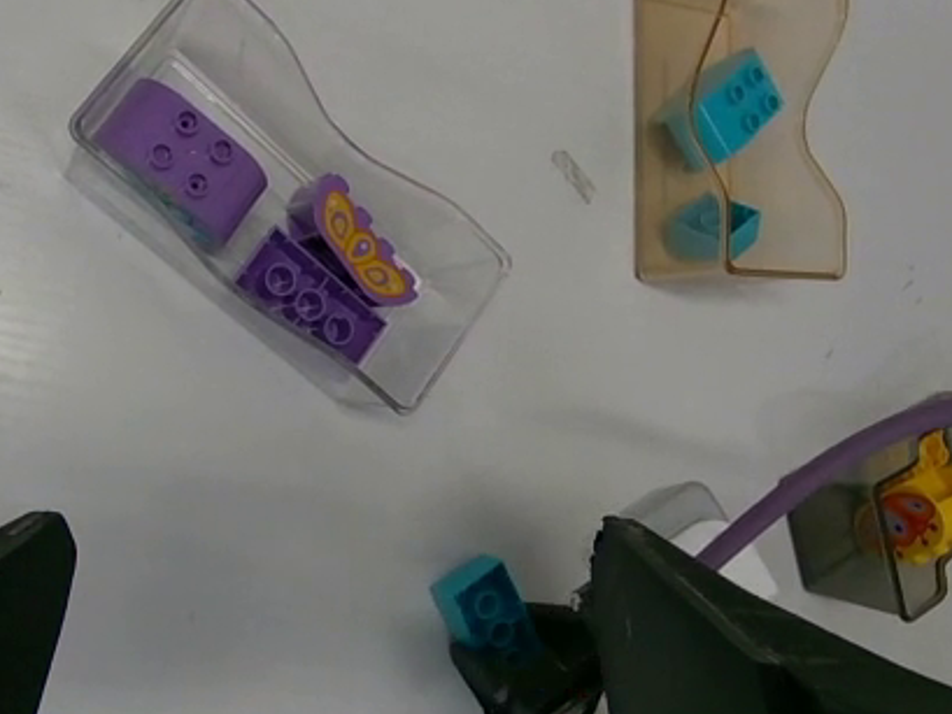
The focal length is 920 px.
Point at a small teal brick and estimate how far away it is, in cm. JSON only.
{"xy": [739, 101], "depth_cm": 44.0}
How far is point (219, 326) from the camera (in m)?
0.39
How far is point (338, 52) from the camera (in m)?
0.40
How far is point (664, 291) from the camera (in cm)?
48.1
